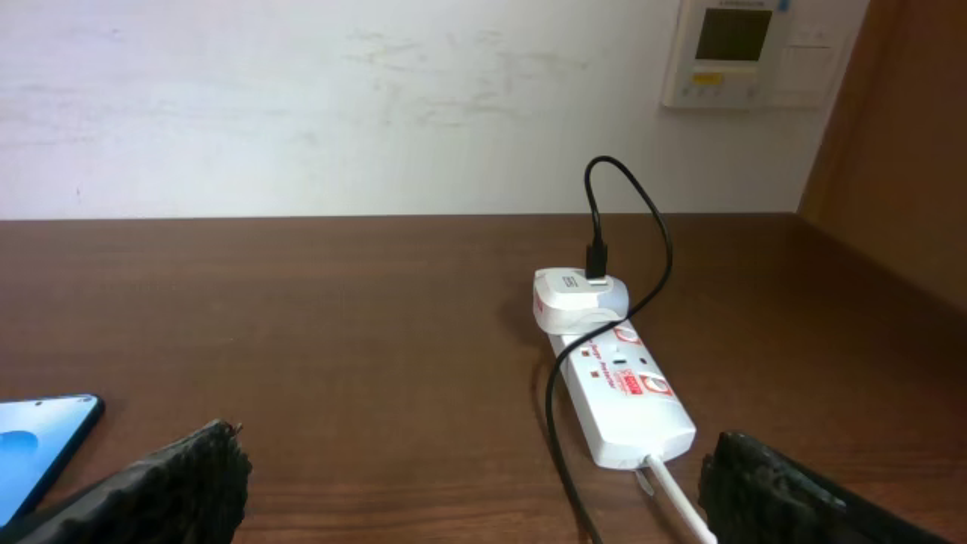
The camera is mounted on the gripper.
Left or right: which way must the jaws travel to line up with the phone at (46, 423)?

left

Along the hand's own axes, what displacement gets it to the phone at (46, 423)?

266 mm left, then 137 mm down, then 157 mm forward

